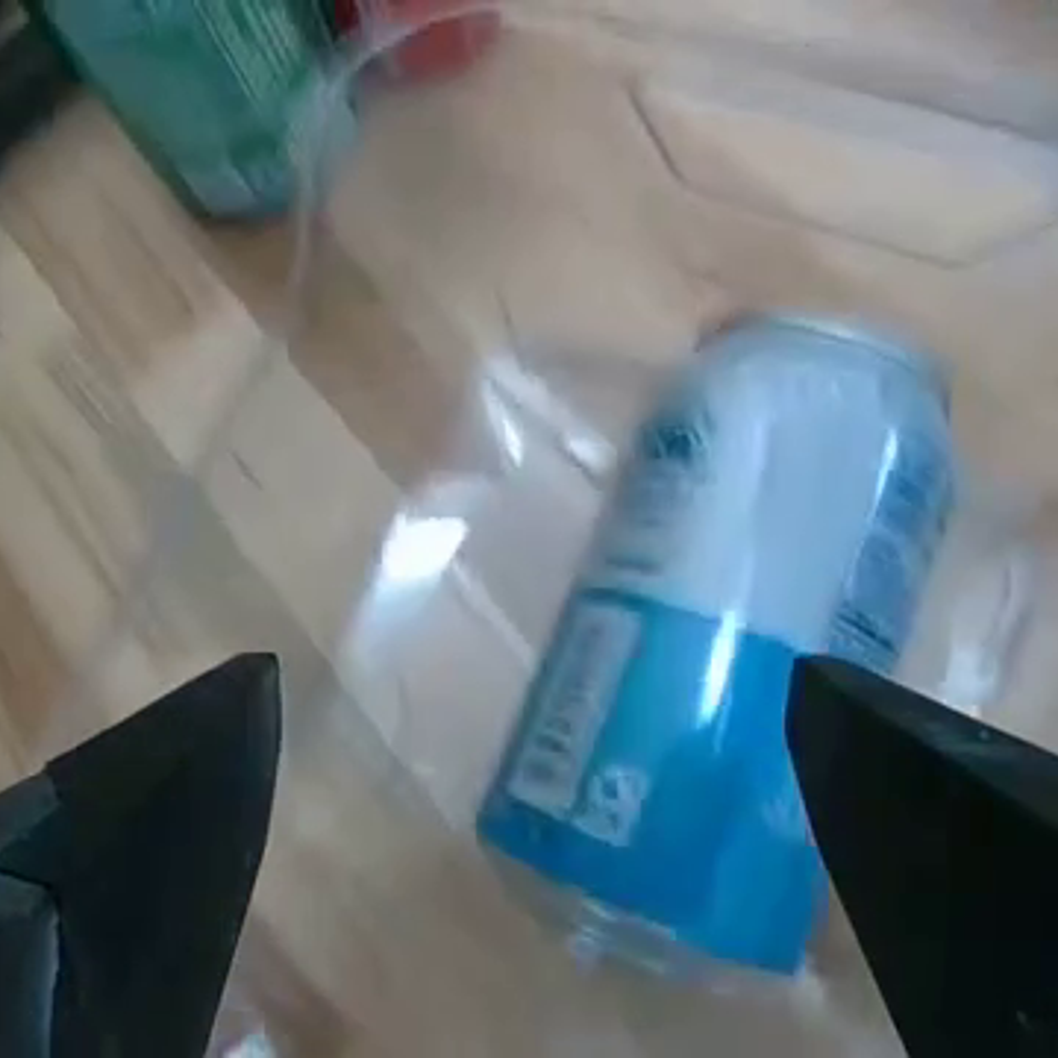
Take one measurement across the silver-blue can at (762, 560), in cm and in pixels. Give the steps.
True size ≈ 11.6 cm
Opposite edges: (629, 916), (850, 327)
Size in the image = √((850 - 629)² + (916 - 327)²) = 629 px
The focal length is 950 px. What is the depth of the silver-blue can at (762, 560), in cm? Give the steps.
Depth = focal length · true size / size in the image = 950 · 11.6 / 629 = 17.5 cm
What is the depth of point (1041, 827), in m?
0.067
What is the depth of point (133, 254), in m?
0.291
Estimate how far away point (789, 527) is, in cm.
17.1
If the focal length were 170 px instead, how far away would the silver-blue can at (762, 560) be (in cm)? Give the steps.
Depth = focal length · true size / size in the image = 170 · 11.6 / 629 = 3.1 cm
